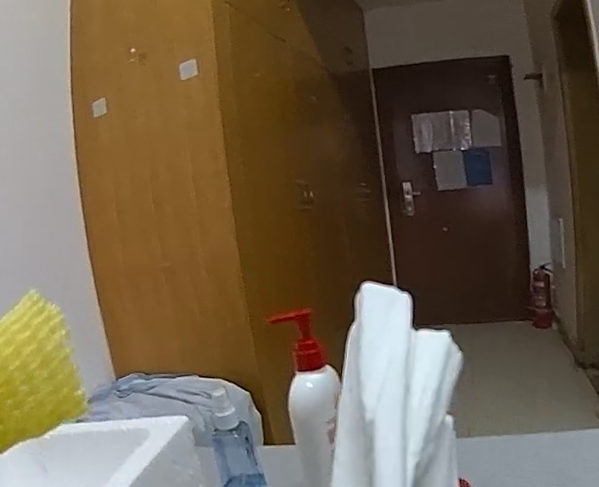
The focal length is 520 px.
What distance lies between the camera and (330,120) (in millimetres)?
2704

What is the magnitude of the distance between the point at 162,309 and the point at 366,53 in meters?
2.875

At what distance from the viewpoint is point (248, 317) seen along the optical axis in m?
1.582

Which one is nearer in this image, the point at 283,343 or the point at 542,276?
the point at 283,343

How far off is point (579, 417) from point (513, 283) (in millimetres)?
1806

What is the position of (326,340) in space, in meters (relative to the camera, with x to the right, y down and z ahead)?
(0.118, 0.430, 2.278)

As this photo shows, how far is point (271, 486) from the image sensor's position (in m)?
0.522

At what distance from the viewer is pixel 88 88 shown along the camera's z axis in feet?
5.543

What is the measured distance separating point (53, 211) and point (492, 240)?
307.6cm

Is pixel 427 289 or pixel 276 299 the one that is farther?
pixel 427 289

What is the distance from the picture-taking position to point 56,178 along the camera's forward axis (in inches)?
64.12

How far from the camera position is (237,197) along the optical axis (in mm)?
1592

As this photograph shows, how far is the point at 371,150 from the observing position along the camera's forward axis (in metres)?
3.650

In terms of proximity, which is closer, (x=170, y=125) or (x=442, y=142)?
(x=170, y=125)

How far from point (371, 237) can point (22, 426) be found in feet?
10.800

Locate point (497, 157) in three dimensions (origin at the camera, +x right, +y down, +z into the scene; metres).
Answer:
(1.424, -0.689, 3.644)

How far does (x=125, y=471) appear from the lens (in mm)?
267
